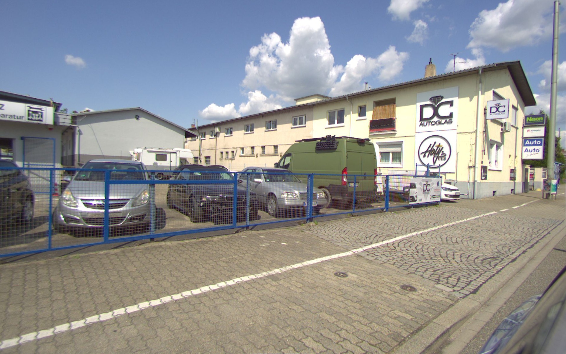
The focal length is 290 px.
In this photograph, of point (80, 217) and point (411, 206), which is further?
point (411, 206)

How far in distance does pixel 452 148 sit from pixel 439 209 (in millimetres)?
8335

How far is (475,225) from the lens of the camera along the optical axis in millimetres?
8074

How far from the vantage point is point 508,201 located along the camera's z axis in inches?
604

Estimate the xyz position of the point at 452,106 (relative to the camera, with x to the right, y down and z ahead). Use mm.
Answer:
(10582, -3909, 17831)

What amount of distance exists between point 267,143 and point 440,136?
17636 mm

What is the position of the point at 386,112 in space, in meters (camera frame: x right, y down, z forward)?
(7.65, -4.21, 20.97)

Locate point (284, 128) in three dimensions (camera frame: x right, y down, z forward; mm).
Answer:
(487, -4401, 29782)

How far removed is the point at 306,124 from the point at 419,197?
660 inches

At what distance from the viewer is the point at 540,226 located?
28.0 ft

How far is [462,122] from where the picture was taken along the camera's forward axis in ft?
57.3

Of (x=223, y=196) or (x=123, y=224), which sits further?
(x=223, y=196)

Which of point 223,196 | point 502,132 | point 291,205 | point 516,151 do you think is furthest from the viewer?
point 516,151

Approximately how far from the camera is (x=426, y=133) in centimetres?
1896

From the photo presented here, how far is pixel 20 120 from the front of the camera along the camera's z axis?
34.1 ft

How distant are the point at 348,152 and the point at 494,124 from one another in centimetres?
1328

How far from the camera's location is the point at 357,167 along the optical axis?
34.4 ft

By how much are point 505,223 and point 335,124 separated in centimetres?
1718

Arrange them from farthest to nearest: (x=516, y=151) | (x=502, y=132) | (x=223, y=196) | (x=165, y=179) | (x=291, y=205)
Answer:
(x=516, y=151)
(x=502, y=132)
(x=291, y=205)
(x=223, y=196)
(x=165, y=179)

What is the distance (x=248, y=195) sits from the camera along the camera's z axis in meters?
6.29

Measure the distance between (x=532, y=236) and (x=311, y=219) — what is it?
5.28 metres

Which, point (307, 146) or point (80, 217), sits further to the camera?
point (307, 146)

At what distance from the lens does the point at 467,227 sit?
770cm
